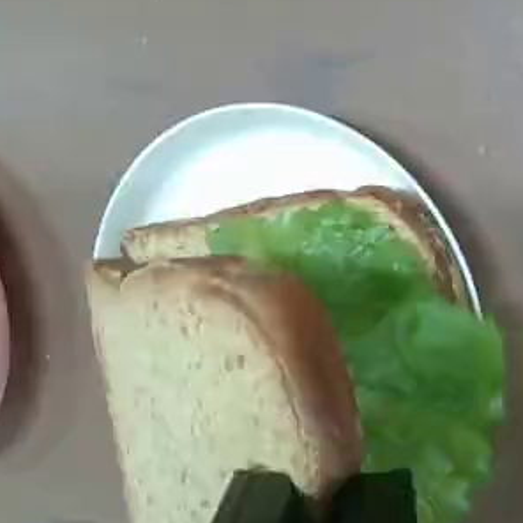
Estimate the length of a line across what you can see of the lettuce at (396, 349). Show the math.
True size ≈ 11.1 cm
Edges: (299, 211), (488, 478)
Size in pixels = √((488 - 299)² + (478 - 211)²) = 327 px
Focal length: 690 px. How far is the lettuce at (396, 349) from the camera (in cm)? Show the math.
Depth = focal length · true size / size in pixels = 690 · 11.1 / 327 = 23.4 cm
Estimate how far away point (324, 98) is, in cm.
26.1
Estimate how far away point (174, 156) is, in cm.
27.9
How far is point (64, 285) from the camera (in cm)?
34.7
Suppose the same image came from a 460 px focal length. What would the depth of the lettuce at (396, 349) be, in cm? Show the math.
Depth = focal length · true size / size in pixels = 460 · 11.1 / 327 = 15.6 cm
